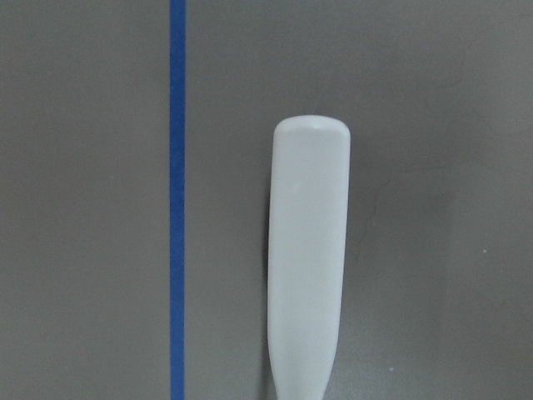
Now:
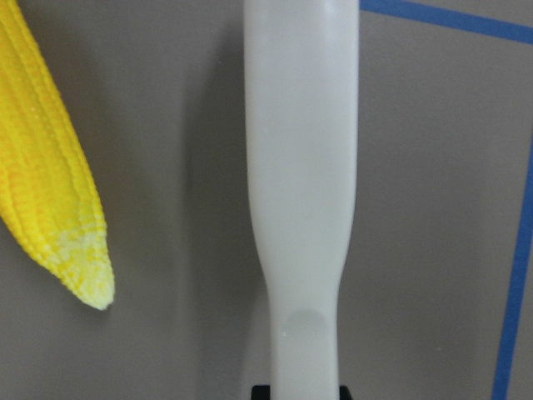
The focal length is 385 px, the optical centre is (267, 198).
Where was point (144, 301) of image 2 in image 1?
out of view
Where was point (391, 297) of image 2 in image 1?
[58, 132]
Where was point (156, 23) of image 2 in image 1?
out of view
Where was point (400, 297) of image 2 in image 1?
[67, 131]
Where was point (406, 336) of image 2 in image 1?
[80, 167]
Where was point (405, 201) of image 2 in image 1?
[53, 39]
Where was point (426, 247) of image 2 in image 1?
[81, 81]
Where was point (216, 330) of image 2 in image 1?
out of view
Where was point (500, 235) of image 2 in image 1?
[150, 60]
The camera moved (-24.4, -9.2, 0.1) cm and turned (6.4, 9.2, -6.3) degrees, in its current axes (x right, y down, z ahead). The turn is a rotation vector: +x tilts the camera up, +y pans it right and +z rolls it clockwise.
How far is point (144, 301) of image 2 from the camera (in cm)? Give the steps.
Match in image 1: out of view, so can't triangulate
Estimated depth: about 21.5 cm
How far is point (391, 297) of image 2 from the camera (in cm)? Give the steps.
Match in image 1: (58, 132)
Lens distortion: small
Corrected for the turn = (58, 132) rotated by (-6.4, -9.2, 6.3) degrees = (-18, 143)
Shift in x = -18 - 391 = -409 px
Pixels from centre = -18 - 267 = -285 px
Depth = (focal length * move right - pixels from centre * move ahead) / shift = (385 * (-24.4) - (-285) * 0.1) / (-409) = (-9394 - (-28.5)) / (-409) = -9365.5 / (-409) = 22.9 cm
